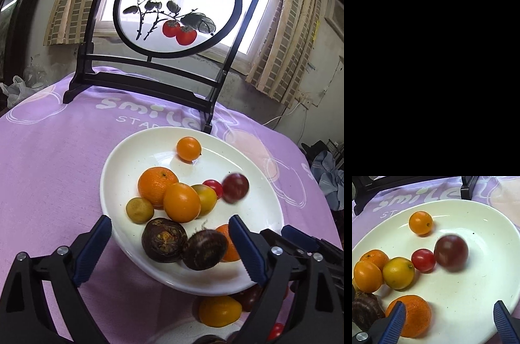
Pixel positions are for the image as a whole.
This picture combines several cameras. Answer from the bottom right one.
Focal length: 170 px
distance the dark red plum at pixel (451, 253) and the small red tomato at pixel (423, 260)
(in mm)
40 millimeters
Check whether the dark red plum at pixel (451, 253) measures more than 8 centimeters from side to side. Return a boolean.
false
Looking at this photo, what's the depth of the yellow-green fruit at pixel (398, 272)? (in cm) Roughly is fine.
18 centimeters
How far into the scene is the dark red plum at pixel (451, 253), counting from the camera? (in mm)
179 millimeters
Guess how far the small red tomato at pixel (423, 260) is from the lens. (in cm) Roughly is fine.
20 centimeters
